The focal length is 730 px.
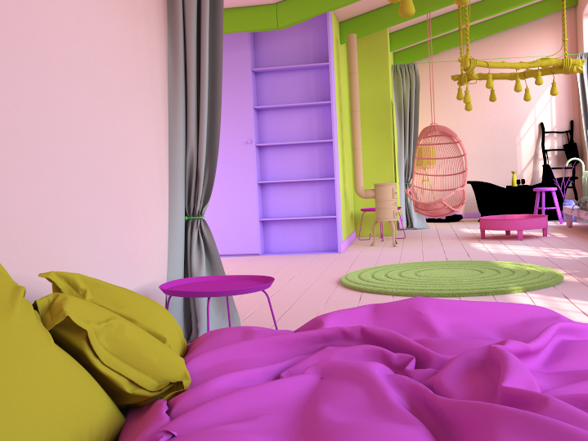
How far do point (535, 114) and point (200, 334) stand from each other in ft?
36.1

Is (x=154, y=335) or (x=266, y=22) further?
(x=266, y=22)

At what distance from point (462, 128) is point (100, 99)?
37.1 feet

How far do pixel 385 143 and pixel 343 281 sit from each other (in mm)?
4935

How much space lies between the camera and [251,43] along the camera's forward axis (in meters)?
9.07

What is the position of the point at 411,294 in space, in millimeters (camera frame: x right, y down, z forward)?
(914, 577, 5691)

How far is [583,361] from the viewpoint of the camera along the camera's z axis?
2.24 metres

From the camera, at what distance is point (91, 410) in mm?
1882

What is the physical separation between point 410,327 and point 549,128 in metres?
12.0

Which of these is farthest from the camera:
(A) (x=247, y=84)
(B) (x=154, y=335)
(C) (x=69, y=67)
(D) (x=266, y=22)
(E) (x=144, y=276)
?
(A) (x=247, y=84)

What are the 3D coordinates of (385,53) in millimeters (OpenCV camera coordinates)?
(1373, -2505, 10873)

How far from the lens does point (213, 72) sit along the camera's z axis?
14.9 feet

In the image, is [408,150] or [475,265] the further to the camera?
[408,150]

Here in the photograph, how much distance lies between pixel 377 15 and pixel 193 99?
610 cm

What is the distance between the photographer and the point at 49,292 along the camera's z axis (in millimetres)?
2930

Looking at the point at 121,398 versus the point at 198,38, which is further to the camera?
the point at 198,38

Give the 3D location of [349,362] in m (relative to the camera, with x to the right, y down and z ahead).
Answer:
(0.16, 0.41, 2.09)

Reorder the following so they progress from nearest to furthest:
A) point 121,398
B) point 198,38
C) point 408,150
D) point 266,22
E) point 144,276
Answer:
point 121,398 → point 144,276 → point 198,38 → point 266,22 → point 408,150

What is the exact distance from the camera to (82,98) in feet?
10.8

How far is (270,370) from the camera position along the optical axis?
7.35ft

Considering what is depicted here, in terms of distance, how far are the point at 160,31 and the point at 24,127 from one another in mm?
1776

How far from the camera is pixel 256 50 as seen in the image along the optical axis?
9.22 m

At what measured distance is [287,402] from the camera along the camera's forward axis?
6.47 ft
